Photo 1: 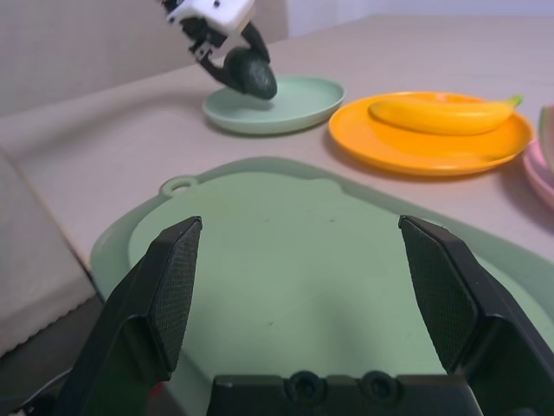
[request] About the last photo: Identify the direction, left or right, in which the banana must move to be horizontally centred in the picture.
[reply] left
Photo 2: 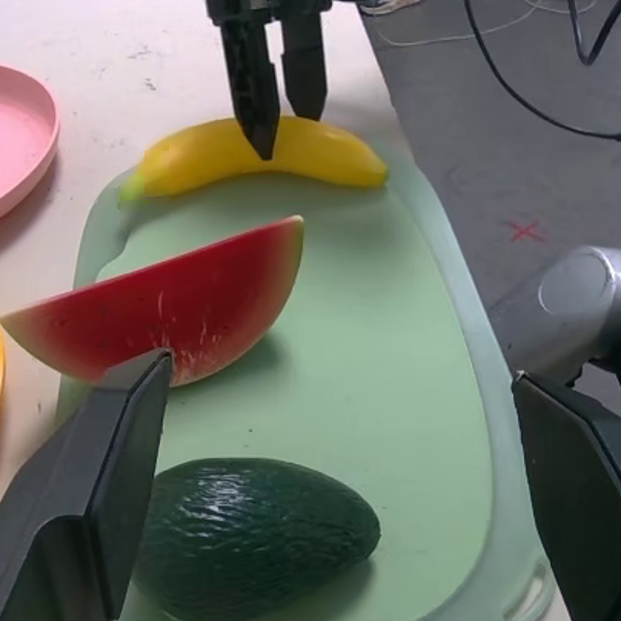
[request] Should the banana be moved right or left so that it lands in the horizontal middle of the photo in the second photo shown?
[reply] right
